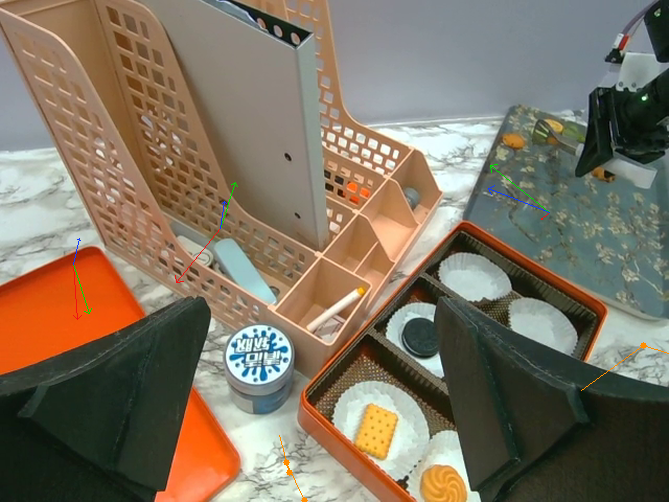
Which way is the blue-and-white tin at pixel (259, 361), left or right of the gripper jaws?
left
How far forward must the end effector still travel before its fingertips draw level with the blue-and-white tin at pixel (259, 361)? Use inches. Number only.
3.2
